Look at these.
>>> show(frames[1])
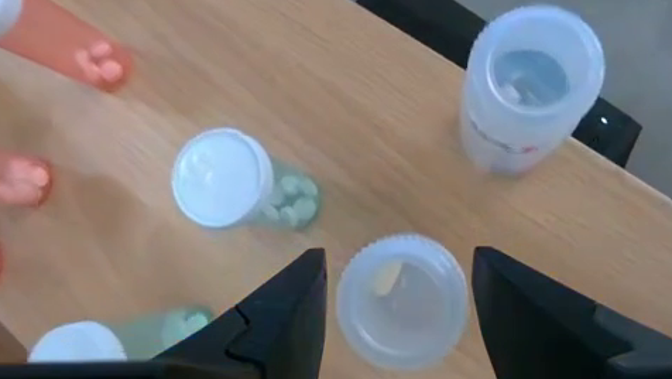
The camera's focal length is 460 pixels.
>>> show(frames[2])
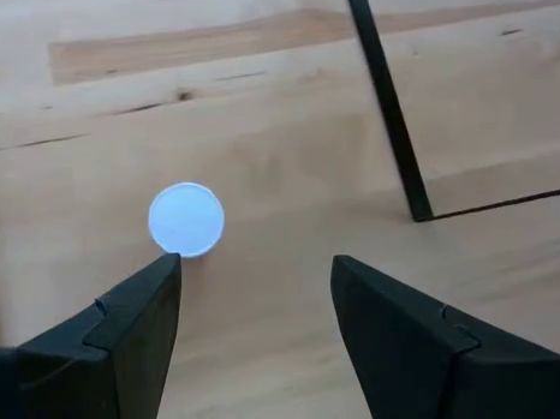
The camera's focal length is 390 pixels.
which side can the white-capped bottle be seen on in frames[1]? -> right
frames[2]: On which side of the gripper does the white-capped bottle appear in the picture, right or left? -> left
